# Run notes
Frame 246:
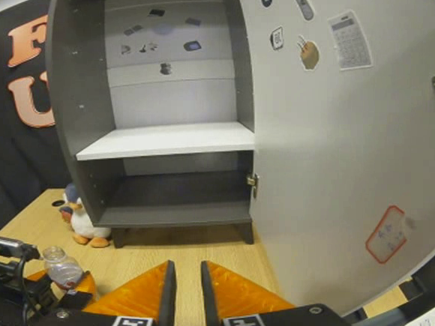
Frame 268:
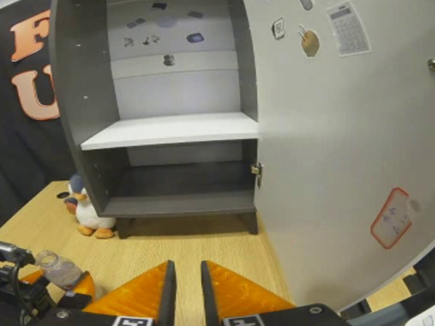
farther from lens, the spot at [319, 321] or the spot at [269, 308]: The spot at [269, 308]
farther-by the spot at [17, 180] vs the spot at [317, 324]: 70.1cm
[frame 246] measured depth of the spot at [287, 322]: 6.2cm
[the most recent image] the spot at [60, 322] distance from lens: 5.1cm
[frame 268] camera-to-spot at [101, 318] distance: 6.0cm
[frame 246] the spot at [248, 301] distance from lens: 9.0cm
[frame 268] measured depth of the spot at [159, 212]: 45.9cm
